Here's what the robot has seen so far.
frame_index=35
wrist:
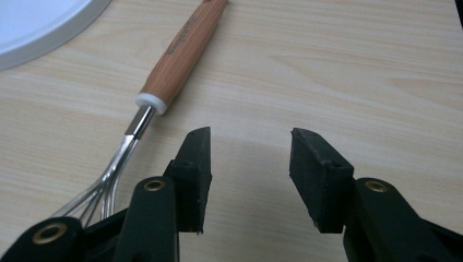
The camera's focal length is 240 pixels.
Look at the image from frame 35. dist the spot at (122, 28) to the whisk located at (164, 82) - 8.5 centimetres
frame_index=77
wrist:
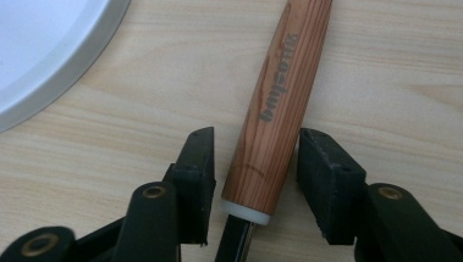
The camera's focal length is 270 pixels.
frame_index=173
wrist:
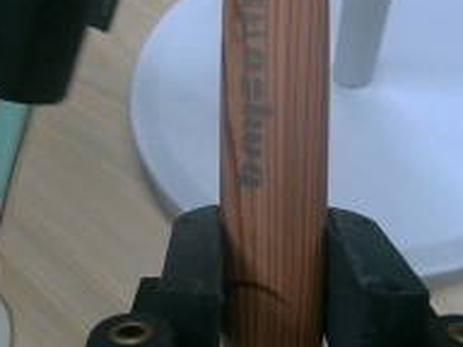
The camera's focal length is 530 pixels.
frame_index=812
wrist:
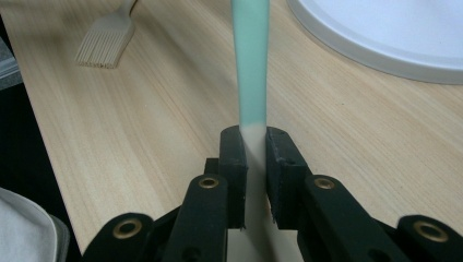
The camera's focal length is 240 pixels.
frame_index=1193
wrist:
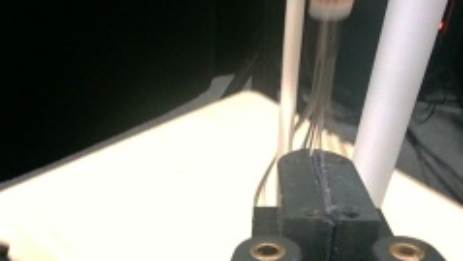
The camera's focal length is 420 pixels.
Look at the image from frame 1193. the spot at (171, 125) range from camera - 64.9 centimetres
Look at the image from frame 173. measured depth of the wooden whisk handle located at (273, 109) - 8.1 centimetres
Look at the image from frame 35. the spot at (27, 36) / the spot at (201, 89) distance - 13.1 centimetres
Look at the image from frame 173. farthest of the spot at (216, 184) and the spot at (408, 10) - The spot at (408, 10)
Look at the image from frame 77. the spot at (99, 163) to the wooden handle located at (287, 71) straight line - 9.4 centimetres
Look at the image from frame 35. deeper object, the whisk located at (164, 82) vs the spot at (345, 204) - The whisk located at (164, 82)
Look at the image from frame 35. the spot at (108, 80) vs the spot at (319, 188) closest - The spot at (319, 188)
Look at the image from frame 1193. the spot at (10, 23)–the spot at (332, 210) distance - 125.9 centimetres
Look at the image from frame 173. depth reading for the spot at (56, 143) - 25.3 centimetres
